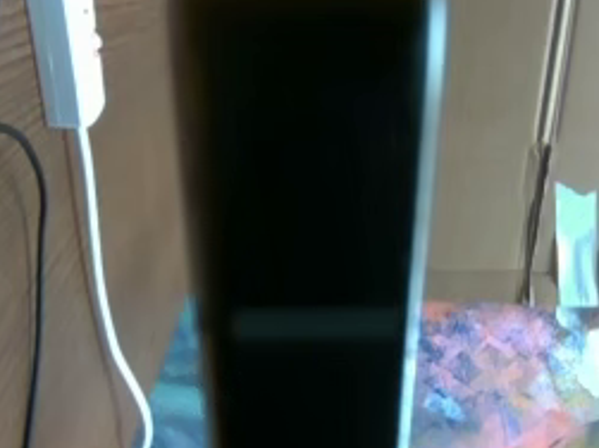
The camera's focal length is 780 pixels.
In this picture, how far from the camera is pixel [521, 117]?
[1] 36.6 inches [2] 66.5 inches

1

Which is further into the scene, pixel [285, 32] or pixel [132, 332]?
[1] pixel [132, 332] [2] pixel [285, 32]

1

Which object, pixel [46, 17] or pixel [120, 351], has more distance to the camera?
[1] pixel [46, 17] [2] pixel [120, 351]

2

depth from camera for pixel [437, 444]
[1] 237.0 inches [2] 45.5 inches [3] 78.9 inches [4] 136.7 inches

2

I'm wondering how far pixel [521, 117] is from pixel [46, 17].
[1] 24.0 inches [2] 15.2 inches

1

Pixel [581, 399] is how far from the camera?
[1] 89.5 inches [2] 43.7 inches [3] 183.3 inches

2

